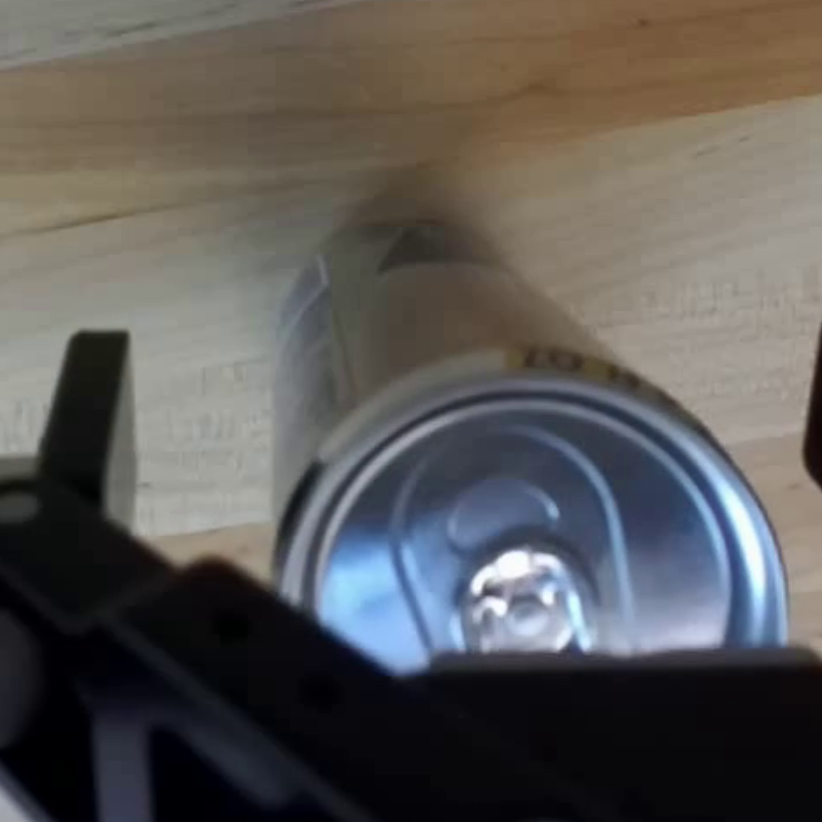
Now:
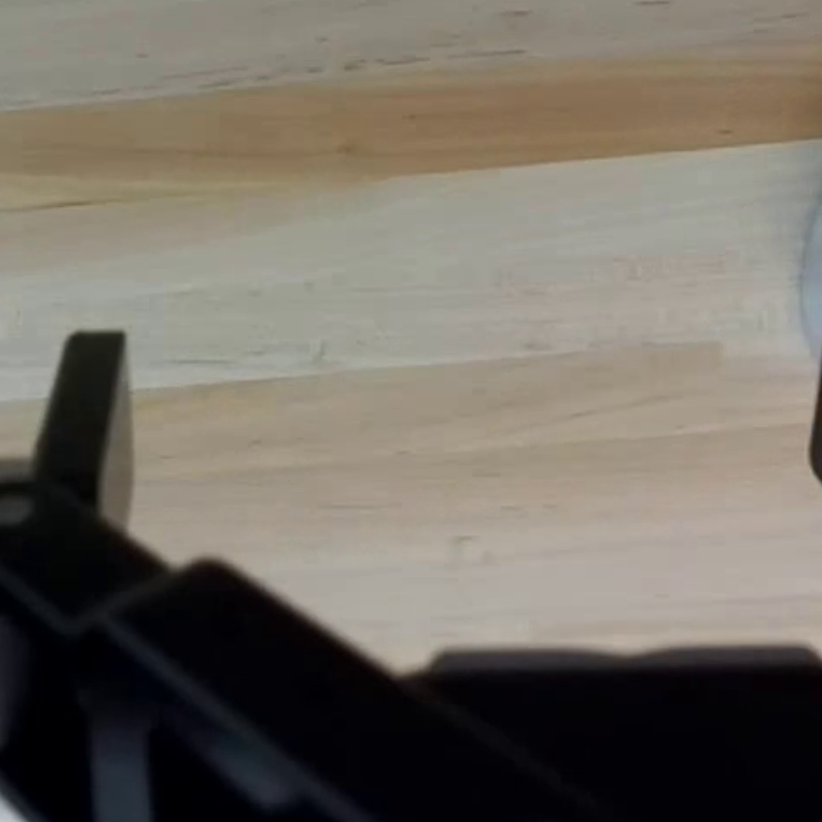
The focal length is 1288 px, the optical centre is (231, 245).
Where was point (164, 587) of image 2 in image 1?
on the gripper
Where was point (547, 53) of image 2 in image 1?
out of view
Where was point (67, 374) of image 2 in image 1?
on the gripper
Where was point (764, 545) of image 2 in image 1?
out of view
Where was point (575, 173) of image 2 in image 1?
out of view
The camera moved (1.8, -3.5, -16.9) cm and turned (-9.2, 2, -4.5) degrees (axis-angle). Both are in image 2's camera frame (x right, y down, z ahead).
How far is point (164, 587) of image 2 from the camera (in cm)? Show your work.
Match in image 1: it moves with the camera, so can't triangulate
Depth: about 9.8 cm
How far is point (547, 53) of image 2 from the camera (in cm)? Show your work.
Match in image 1: out of view, so can't triangulate
Depth: about 40.3 cm
